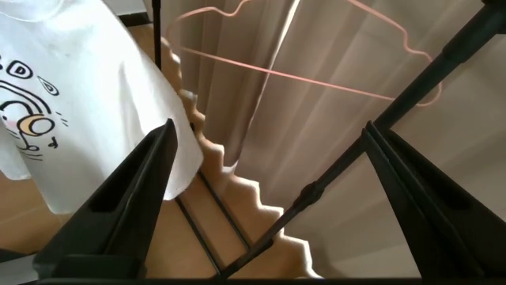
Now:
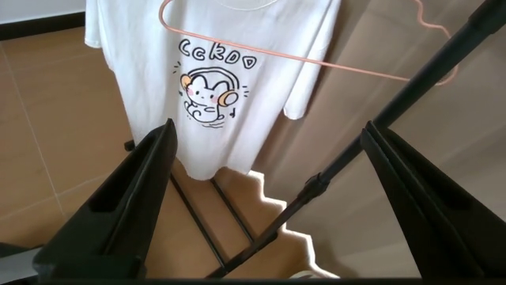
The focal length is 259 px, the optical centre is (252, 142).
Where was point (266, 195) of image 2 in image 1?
[262, 203]
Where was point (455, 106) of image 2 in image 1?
[441, 120]
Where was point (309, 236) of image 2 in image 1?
[306, 242]
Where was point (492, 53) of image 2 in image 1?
[472, 73]
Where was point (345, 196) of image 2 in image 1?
[339, 204]
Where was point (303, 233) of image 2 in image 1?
[301, 238]
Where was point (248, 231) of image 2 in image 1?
[244, 238]
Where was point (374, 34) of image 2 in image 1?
[365, 51]
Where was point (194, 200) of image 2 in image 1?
[191, 207]
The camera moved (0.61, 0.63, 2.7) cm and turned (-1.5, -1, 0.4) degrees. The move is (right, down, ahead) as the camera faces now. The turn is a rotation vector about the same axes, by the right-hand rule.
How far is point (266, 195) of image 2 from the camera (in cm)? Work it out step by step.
In image 1: (262, 203)
Lens distortion: small
Corrected for the turn = (262, 203) rotated by (1.5, 1, -0.4) degrees = (267, 196)
Disparity in x = 267 - 266 = 1 px, too small to triangulate
Depth ≈ 134.3 cm
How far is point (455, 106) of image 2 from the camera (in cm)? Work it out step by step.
In image 1: (441, 120)
Lens distortion: small
Corrected for the turn = (441, 120) rotated by (1.5, 1, -0.4) degrees = (448, 111)
Disparity in x = 448 - 455 = -7 px, too small to triangulate
Depth ≈ 48.4 cm
